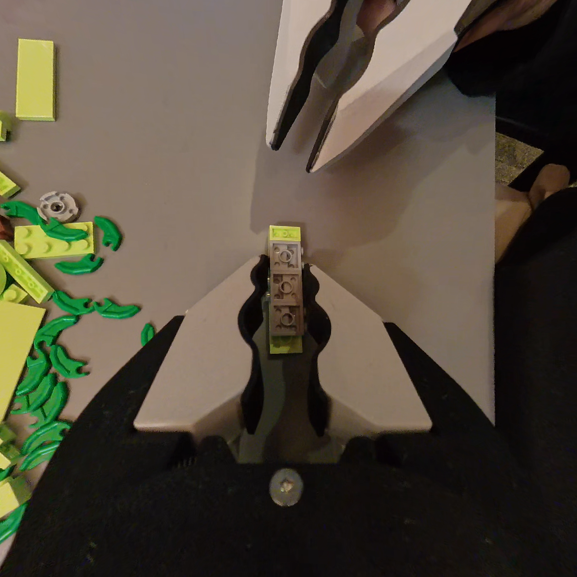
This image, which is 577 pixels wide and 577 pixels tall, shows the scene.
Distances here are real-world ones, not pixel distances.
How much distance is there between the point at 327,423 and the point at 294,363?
69 millimetres

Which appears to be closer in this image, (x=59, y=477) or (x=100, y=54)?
(x=59, y=477)

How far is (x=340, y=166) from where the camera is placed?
17.6cm

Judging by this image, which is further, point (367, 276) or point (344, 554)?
point (367, 276)

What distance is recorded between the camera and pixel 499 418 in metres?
0.15

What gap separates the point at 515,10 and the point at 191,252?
0.20 metres

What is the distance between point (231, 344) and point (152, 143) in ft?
0.44

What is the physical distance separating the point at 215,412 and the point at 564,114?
358 mm

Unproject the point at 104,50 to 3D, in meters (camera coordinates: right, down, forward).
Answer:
(-0.105, -0.136, 0.166)

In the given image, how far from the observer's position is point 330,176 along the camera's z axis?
173mm

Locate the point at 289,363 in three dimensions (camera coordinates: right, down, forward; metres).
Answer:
(0.001, 0.038, 0.144)

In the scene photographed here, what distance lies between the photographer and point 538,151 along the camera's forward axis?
1114mm

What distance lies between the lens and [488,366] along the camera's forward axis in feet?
0.53

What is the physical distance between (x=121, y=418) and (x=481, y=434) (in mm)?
81

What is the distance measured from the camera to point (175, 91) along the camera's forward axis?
16.8cm

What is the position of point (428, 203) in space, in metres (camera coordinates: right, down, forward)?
(0.089, -0.054, 0.181)

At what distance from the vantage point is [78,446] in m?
0.06

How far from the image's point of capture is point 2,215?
13.7 cm

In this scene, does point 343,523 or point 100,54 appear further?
point 100,54

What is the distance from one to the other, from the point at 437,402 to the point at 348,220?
0.12 m

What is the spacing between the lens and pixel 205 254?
15.0 centimetres
